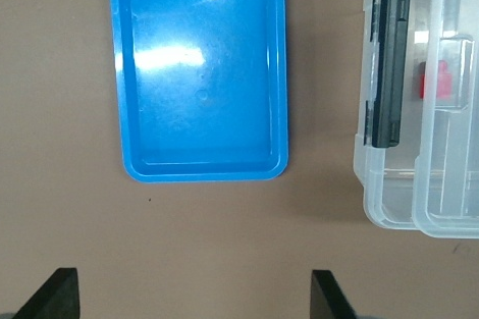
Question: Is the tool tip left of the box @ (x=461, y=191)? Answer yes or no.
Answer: yes

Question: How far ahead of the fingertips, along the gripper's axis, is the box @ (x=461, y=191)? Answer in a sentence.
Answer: Looking down the gripper's axis, the fingertips are behind the box @ (x=461, y=191) by 31.1 cm.

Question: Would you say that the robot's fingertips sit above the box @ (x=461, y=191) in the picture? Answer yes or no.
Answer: No.

